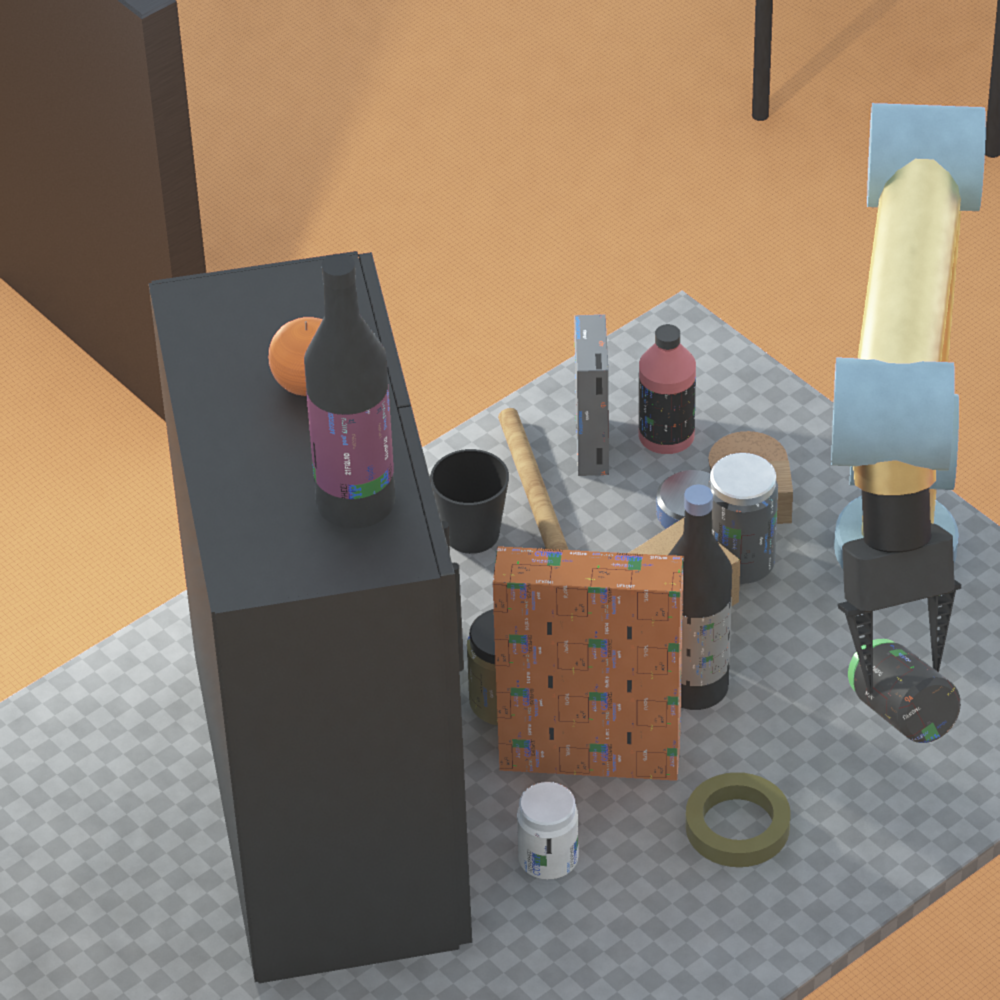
The direct distance between the box at (591, 394) and the spot at (687, 312) works out to 0.3 m.
Seen from the camera, of the spot at (296, 815) and the box at (591, 394) the further one is the box at (591, 394).
Looking through the camera, the jar at (907, 692) is about 3.7 m away.
Looking through the camera, the spot at (346, 218) is about 5.8 m away.
